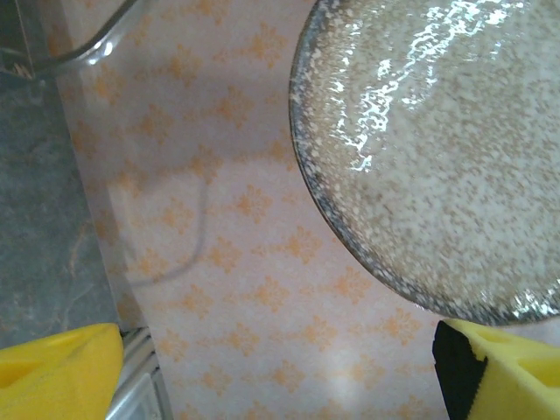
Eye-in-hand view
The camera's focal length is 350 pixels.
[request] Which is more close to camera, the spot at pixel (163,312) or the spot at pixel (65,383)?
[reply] The spot at pixel (65,383) is closest.
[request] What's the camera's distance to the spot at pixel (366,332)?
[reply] Close to 0.519 metres.
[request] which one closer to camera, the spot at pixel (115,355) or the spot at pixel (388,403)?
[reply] The closer one is the spot at pixel (115,355).
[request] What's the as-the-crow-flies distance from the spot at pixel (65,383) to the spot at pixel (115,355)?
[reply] About 0.020 metres apart.
